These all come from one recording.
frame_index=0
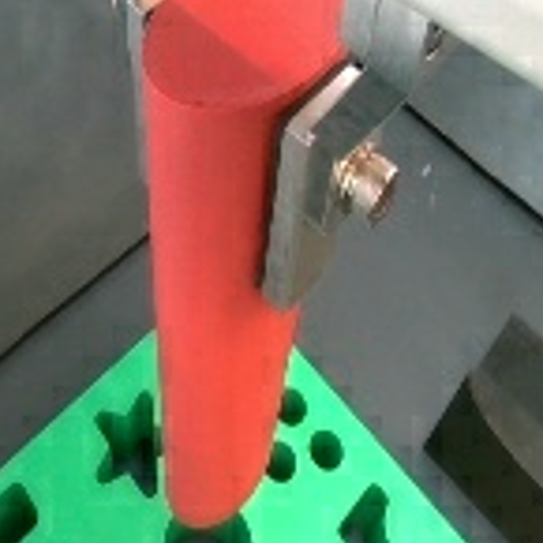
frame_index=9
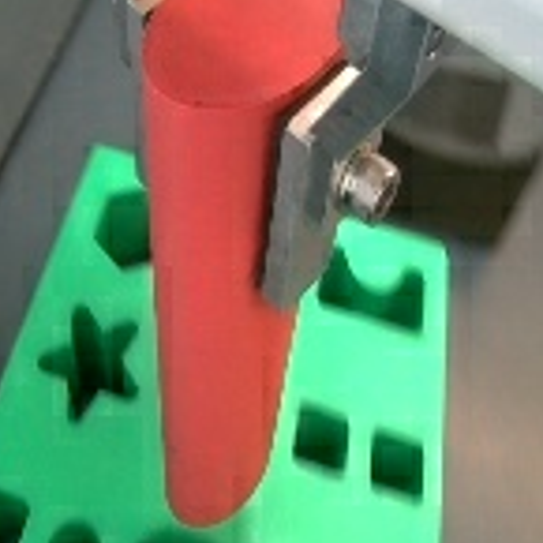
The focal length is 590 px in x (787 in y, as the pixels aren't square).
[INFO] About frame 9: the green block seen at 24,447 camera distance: 10.9 in.
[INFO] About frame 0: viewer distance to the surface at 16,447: 15.5 in.
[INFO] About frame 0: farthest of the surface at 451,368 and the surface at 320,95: The surface at 451,368.
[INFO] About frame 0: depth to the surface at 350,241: 21.4 in.
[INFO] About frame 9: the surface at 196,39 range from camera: 4.8 in.
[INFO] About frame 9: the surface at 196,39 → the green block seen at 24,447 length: 8.5 in.
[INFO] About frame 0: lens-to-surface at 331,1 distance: 5.4 in.
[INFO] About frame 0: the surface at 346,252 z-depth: 21.1 in.
